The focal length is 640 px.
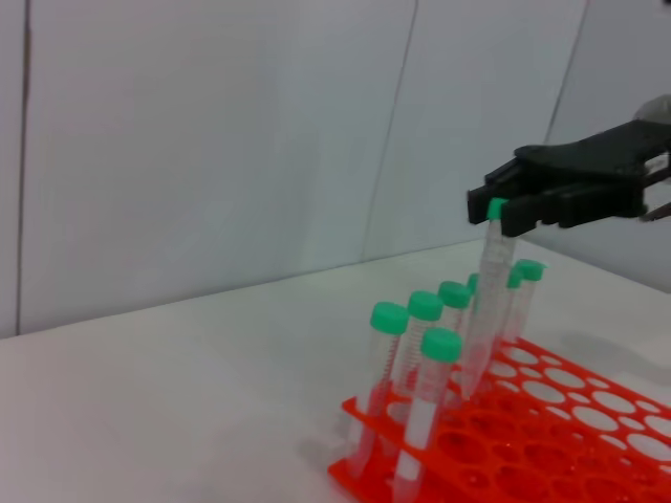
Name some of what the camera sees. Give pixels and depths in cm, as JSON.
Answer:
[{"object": "rack", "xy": [545, 439], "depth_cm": 38.9}, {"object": "tube", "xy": [481, 315], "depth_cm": 40.0}, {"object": "white wall", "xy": [211, 135], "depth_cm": 55.5}]

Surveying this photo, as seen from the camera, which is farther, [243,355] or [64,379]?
[243,355]

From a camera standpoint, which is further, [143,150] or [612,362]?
[612,362]

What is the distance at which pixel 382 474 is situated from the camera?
39.3cm

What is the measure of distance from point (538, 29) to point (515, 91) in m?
0.08

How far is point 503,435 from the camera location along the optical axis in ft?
1.27

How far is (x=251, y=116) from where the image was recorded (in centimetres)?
57.6

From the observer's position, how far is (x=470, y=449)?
0.37 metres

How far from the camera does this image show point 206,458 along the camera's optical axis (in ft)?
1.30

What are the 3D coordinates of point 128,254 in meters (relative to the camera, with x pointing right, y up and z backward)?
(-0.169, 0.000, -0.542)

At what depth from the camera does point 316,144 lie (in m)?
0.65

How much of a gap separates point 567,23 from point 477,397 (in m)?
0.68

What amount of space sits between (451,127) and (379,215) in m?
0.15

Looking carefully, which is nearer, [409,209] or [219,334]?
[219,334]

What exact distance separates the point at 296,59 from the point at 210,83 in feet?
0.31

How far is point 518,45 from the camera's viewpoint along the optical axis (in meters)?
0.84

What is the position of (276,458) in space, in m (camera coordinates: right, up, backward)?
(-0.034, -0.131, -0.410)

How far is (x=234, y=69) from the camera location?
21.48 inches
